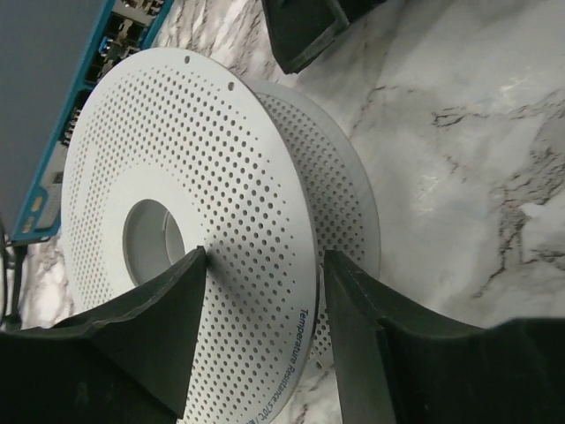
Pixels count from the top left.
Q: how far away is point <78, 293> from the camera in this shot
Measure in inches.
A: 8.2 inches
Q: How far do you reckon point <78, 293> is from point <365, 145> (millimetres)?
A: 190 millimetres
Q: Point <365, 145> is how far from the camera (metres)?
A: 0.176 metres
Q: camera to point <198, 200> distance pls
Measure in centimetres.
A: 15.1 centimetres
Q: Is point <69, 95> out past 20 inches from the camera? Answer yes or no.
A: no
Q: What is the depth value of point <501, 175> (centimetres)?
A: 14.3 centimetres
